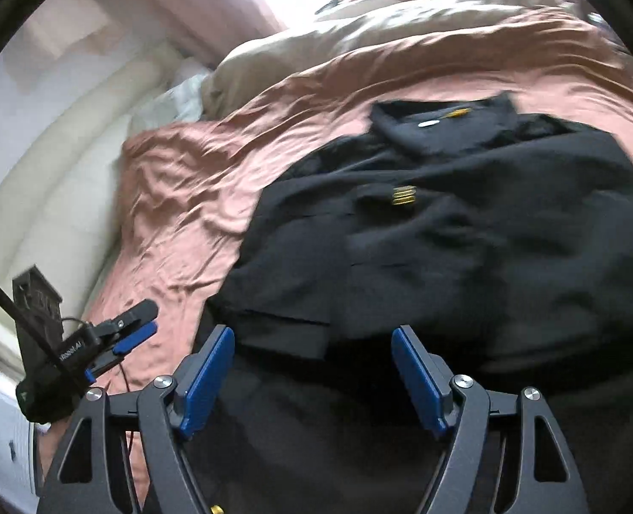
Q1. Tell me the distance from the viewpoint to point <107, 169>. Say it as you would aloud.
A1. Eighty centimetres.

Q2. Measured from the camera, is point <183, 399> farther than point <303, 48>?
A2. No.

Q3. the depth at point <118, 194>? Say it as you would aloud.
A3. Eighty-one centimetres.

Q4. Could you estimate how far point <87, 317> is from the camera? Say it as you would aloud.
A4. Sixty-six centimetres.

Q5. Compare the depth of point <93, 215> and point <227, 38>; which is closer to the camera?
A5. Point <93, 215>.

